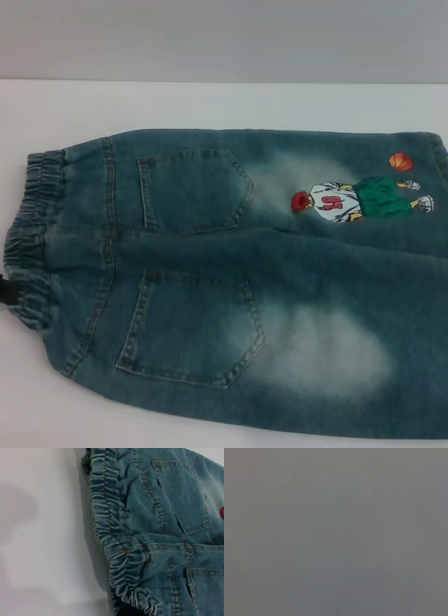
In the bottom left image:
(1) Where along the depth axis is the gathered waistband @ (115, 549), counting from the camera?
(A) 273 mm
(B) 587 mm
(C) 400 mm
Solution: A
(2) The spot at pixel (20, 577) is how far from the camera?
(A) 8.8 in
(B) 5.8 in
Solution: A
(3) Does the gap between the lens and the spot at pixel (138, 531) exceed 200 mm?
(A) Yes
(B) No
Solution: A
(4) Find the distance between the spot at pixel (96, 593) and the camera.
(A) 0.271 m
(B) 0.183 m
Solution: A
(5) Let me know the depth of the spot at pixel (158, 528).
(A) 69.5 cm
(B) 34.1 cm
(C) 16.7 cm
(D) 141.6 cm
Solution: B
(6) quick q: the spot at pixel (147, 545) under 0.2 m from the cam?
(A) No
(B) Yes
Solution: A
